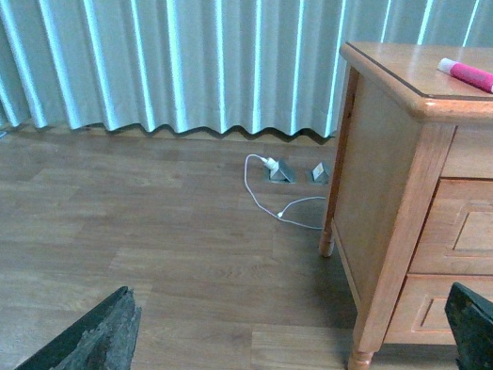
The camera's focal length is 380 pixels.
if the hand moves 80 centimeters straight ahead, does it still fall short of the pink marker no
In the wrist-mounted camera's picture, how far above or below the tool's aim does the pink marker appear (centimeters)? up by 0.2 centimeters
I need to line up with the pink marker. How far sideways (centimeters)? right by 25.6 centimeters
